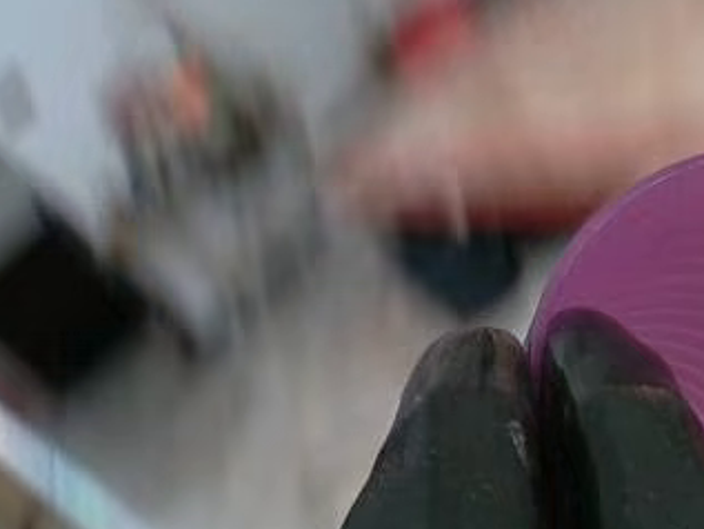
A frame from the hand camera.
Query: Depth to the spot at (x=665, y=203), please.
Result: The camera is 4.2 inches from the spot at (x=665, y=203).
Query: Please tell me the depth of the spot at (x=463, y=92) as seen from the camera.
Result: It's about 34.6 inches away.
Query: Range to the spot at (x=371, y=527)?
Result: That's 2.6 inches.
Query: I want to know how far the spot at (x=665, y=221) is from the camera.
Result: It's roughly 4.3 inches from the lens.
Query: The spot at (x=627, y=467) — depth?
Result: It's roughly 2.5 inches from the lens.
